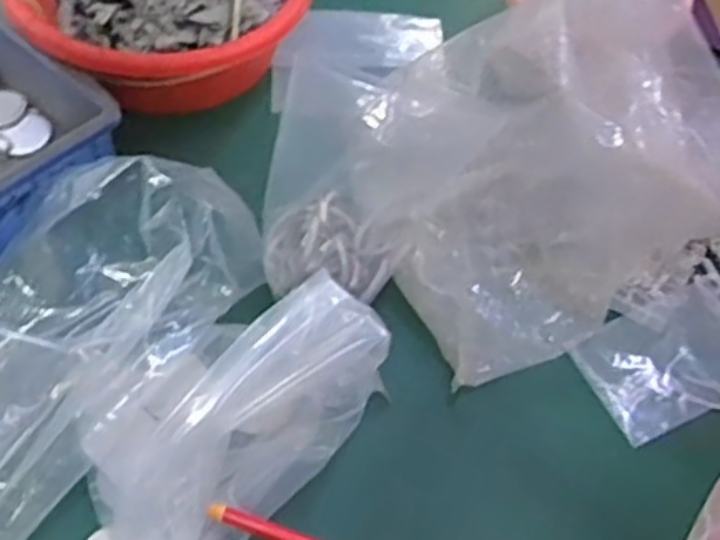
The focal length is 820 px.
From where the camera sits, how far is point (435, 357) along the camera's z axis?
1.724ft

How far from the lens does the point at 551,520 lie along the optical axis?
49.4 cm

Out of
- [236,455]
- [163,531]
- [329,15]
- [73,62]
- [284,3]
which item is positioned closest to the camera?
[163,531]

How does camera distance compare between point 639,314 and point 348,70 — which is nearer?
point 639,314

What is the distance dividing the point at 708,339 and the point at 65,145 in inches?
17.63

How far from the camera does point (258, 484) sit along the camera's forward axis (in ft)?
1.496

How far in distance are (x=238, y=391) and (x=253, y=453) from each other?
75 millimetres

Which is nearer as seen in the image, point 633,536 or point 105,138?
point 633,536

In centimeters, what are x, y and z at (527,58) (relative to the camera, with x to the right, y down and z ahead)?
(10.1, -12.7, 49.3)

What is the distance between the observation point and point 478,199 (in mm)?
561

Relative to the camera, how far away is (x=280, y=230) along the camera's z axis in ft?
1.781

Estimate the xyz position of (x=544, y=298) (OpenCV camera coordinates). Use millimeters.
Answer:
(124, 19, 552)

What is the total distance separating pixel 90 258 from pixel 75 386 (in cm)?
7.6

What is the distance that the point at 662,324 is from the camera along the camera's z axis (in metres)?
0.552

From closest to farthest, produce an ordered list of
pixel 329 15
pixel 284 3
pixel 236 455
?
1. pixel 236 455
2. pixel 284 3
3. pixel 329 15

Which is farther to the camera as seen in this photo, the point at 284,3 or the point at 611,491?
the point at 284,3

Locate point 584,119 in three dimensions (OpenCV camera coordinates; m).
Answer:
(0.126, -0.084, 0.458)

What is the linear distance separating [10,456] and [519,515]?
295 mm

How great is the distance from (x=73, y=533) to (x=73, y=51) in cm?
32.0

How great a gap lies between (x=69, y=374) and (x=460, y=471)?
23.8 cm

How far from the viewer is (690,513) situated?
1.622 ft

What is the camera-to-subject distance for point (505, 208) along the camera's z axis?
22.09 inches

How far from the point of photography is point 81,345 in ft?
1.552
